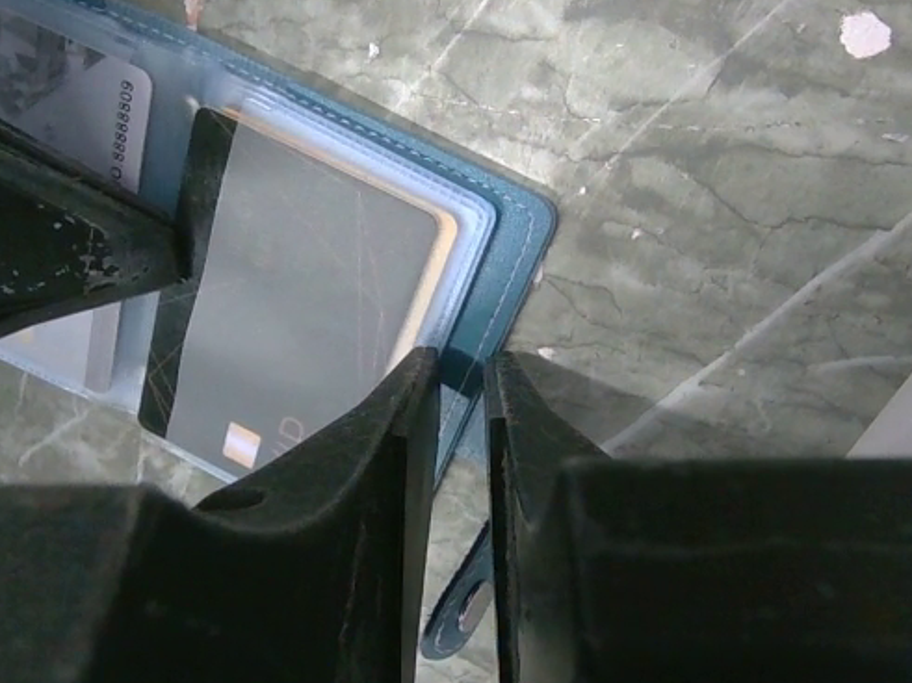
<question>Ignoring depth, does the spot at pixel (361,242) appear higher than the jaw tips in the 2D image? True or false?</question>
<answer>True.</answer>
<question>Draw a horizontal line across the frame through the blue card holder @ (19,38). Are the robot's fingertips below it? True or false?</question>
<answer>True.</answer>
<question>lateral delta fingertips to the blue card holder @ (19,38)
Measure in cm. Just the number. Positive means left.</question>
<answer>9.7</answer>
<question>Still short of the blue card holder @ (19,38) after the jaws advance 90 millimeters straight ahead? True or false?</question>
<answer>False.</answer>
